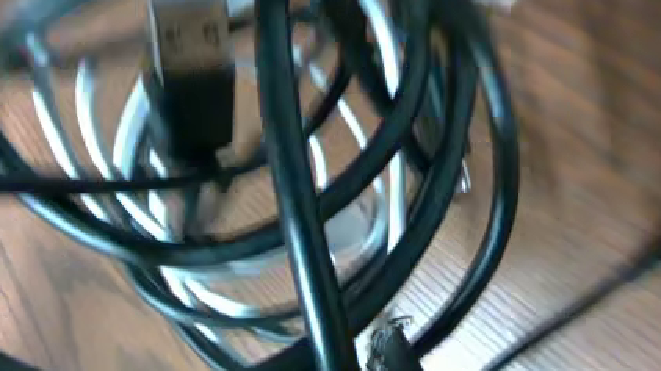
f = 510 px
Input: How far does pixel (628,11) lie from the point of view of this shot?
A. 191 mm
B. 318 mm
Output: A
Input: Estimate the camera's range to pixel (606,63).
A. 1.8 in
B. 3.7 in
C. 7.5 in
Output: C
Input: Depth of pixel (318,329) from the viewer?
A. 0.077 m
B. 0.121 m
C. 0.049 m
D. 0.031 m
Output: A
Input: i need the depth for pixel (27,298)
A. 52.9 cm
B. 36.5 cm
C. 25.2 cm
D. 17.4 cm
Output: B
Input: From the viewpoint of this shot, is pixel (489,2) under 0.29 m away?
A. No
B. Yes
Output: B
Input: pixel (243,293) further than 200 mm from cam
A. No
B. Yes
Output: B
